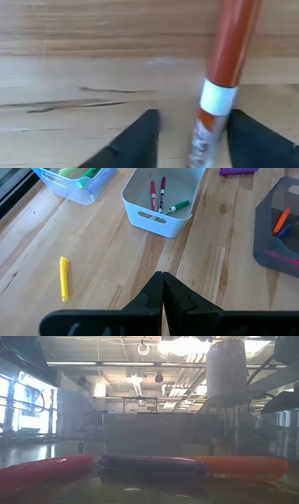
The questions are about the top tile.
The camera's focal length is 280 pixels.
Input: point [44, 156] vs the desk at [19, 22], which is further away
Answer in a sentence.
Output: Comparing point [44, 156] with the desk at [19, 22], the object at greater depth is point [44, 156].
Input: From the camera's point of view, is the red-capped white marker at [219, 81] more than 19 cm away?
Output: No
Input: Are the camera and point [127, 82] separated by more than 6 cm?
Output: Yes
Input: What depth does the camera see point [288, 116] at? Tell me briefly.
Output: Point [288, 116] sits 9.9 cm from the camera.
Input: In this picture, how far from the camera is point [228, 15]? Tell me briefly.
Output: The z-distance from the camera to point [228, 15] is 7.9 cm.
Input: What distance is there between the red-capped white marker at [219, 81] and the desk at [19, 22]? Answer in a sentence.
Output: The distance separating the red-capped white marker at [219, 81] and the desk at [19, 22] is roughly 6.5 cm.
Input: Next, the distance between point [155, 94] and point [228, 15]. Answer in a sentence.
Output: Measured in 3D, the distance from point [155, 94] to point [228, 15] is 3.5 cm.
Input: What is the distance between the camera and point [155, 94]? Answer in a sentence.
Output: From the look of it, point [155, 94] is 9.6 cm from the camera.
